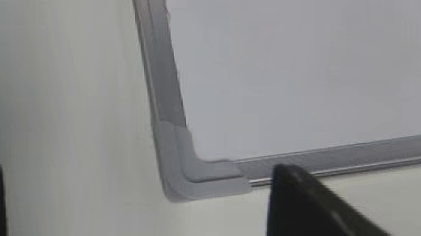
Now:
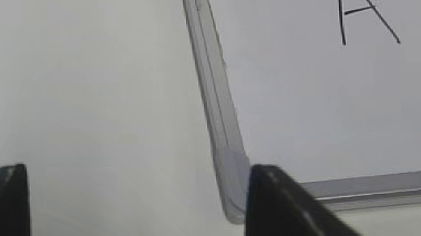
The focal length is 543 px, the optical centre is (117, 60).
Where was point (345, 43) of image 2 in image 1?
out of view
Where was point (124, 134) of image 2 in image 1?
[52, 102]
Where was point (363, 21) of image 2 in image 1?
out of view
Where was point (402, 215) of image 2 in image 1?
[345, 191]
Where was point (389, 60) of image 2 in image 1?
[350, 7]
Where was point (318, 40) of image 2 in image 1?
out of view
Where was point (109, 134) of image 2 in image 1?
[34, 103]
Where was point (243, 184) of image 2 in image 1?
[183, 162]
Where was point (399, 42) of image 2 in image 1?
out of view
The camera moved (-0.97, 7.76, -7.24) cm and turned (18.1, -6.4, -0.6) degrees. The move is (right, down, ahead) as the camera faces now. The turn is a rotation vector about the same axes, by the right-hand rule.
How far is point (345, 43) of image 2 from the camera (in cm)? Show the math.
Match in image 1: out of view, so can't triangulate
Estimated depth ≈ 41.6 cm
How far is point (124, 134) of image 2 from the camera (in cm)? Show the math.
Match in image 1: (52, 102)
Lens distortion: small
Corrected for the turn = (52, 102) rotated by (-18.1, 6.4, 0.6) degrees = (109, 284)
Shift in y = 284 - 134 = 150 px
Pixels from centre = 284 - 60 = 224 px
Depth = (focal length · move down - pixels from centre · move ahead) / shift = (543 · 7.76 - 224 · (-7.24)) / 150 = (4213.68 - (-1621.76)) / 150 = 5835.44 / 150 = 38.9 cm
